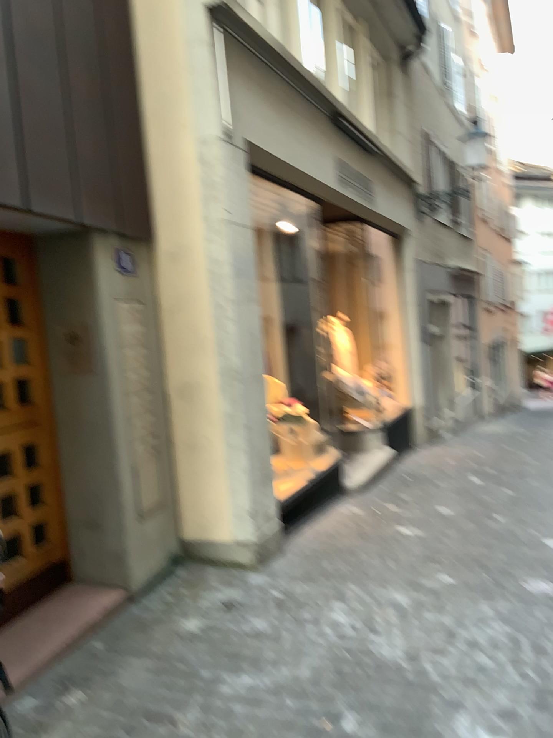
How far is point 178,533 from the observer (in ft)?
14.1

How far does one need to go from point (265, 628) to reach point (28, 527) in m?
1.45

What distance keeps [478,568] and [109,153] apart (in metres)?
3.49

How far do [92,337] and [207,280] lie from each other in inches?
33.4

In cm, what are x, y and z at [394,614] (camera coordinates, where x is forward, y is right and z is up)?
(341, 65, -136)

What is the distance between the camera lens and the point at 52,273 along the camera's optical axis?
3.68m

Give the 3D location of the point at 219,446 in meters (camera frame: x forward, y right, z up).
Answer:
(4.14, -0.39, -0.54)

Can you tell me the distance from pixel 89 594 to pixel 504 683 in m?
2.31

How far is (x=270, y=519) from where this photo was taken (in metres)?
4.29

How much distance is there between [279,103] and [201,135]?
108 cm

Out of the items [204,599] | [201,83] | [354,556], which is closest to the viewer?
[204,599]

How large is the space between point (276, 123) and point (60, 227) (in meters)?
2.07

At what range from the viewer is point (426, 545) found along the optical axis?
4.52 meters

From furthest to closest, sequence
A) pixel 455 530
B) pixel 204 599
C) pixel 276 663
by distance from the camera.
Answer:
pixel 455 530 → pixel 204 599 → pixel 276 663

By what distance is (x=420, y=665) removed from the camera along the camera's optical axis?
9.37 ft

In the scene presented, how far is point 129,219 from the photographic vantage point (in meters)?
3.84

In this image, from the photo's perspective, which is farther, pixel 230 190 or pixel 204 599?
pixel 230 190

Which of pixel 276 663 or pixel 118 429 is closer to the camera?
pixel 276 663

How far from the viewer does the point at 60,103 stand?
10.5 ft

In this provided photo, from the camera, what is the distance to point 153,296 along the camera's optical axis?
163 inches

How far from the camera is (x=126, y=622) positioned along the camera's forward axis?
3424 mm

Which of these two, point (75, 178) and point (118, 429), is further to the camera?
point (118, 429)

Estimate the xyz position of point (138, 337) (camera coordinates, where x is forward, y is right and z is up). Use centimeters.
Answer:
(394, -89, 19)
